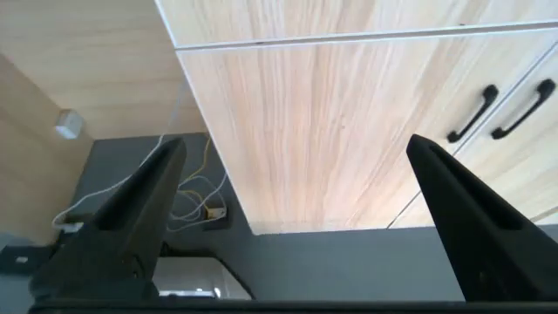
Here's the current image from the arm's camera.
Where along the depth axis is pixel column 50, row 91, counting from the camera? No need to be exact.
Answer: 104 centimeters
distance from pixel column 132, row 184 to pixel column 131, row 165? No need to be exact.
Answer: 128 centimeters
From the camera, how far is pixel column 211, row 15? No need to be exact.
Answer: 29 centimeters
what is distance of pixel column 500, row 263 to the camera
No need to be exact.
Answer: 7 centimeters
What margin of depth does pixel column 131, row 165 have over pixel column 457, row 95? No need to be exact.
Answer: 81 centimeters
Give me the range from the camera to pixel column 193, row 157. No need to be exact.
Answer: 123 centimeters
In this image, is pixel column 132, row 184 over 21 centimeters away from the camera? Reply YES or NO.
Answer: NO
